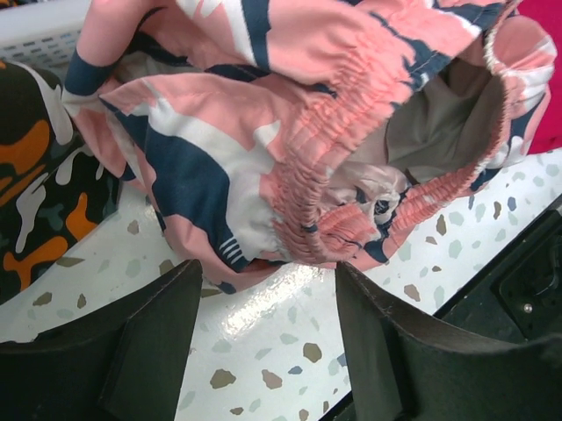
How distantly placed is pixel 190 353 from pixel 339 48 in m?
0.244

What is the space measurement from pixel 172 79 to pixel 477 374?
14.1cm

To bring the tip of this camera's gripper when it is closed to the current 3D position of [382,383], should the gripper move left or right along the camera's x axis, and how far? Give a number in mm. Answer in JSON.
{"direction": "right", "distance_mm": 31}

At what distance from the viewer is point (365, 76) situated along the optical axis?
4.48 inches

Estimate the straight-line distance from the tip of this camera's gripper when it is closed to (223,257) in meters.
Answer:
0.021

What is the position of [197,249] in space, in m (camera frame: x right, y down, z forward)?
(-0.040, 0.016, 0.151)

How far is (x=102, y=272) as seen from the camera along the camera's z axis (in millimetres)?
258

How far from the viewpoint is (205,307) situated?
0.274 meters

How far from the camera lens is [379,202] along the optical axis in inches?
8.51

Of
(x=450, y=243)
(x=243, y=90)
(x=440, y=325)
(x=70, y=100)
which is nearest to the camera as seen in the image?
(x=440, y=325)

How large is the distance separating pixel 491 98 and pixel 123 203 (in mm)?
275

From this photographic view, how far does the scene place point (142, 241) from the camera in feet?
0.878

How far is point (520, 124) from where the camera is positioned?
30.5 cm

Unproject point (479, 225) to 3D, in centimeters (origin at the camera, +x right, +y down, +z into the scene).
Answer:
(20.1, 1.3, 35.4)

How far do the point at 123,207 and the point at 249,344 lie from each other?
14.9cm

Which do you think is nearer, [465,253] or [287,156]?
[287,156]

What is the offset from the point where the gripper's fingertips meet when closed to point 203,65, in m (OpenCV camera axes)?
(-0.028, -0.089, 0.000)

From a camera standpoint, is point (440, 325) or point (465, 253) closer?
point (440, 325)

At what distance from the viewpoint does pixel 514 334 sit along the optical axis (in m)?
0.346

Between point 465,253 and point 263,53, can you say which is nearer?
point 263,53

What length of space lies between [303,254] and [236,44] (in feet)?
0.272

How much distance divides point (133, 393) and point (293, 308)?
0.219 meters

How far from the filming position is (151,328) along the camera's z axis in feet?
0.304

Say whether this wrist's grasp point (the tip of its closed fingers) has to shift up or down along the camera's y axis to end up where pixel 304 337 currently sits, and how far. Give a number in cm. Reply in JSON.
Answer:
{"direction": "down", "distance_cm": 8.2}

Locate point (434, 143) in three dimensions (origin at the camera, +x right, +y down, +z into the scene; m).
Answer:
(0.130, -0.062, 0.300)

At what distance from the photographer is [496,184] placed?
1.200ft

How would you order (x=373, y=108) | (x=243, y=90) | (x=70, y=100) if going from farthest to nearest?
(x=70, y=100) → (x=243, y=90) → (x=373, y=108)
